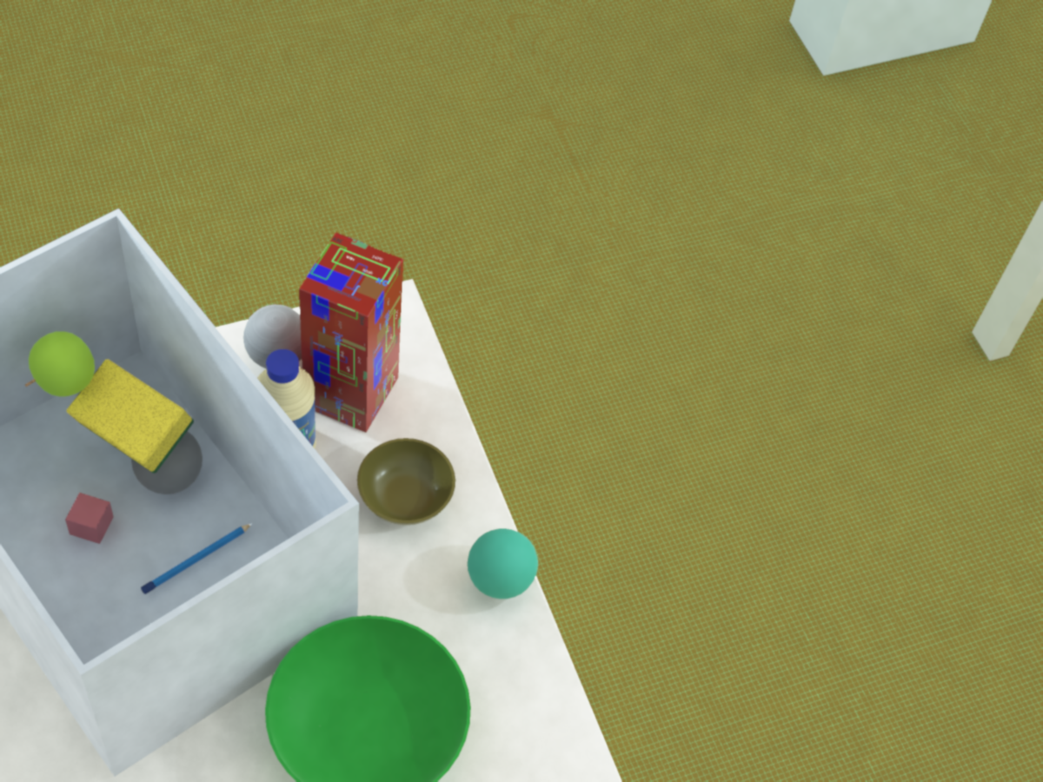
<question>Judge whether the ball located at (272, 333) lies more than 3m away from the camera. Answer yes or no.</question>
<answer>No.</answer>
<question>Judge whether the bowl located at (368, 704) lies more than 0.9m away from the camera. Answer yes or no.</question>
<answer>Yes.</answer>
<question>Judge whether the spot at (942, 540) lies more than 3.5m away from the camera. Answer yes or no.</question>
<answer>No.</answer>
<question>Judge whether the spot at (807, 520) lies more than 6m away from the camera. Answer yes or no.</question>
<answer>No.</answer>
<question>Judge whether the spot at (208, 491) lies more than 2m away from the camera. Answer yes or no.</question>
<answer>No.</answer>
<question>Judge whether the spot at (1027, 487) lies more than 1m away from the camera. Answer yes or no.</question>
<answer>Yes.</answer>
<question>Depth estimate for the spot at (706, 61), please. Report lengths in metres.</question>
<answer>It's about 3.28m away.</answer>
